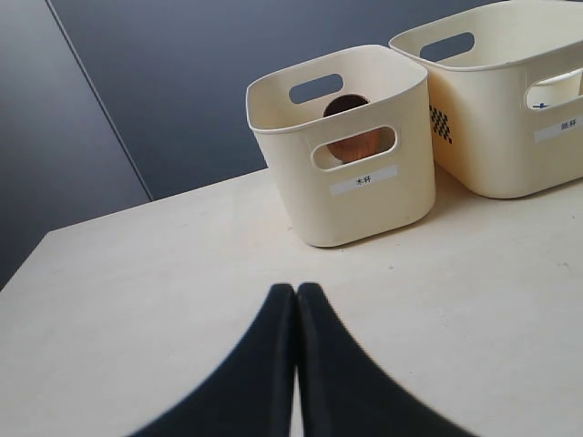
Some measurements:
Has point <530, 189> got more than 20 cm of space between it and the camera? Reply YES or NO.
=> YES
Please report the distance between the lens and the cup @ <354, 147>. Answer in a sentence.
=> From where the picture was taken, the cup @ <354, 147> is about 55.2 cm away.
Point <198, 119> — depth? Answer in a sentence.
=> From where the picture was taken, point <198, 119> is about 102.5 cm away.
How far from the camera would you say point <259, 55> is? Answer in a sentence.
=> The distance between the lens and point <259, 55> is 97.2 cm.
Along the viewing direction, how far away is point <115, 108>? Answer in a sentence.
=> The camera depth at point <115, 108> is 101.0 cm.
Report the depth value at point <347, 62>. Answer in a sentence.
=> From the lens, point <347, 62> is about 62.1 cm away.
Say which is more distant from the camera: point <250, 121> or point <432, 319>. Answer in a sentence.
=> Measured from the camera, the farther of point <250, 121> and point <432, 319> is point <250, 121>.
